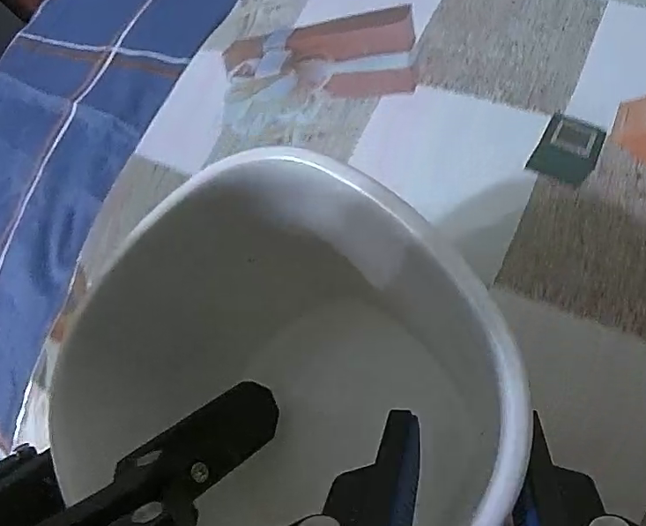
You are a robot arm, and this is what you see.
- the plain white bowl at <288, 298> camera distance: 16.5 centimetres
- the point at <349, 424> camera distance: 16.0 centimetres
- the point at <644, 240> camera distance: 13.9 centimetres
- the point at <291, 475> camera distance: 16.2 centimetres
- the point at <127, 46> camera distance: 29.5 centimetres
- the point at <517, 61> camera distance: 17.8 centimetres
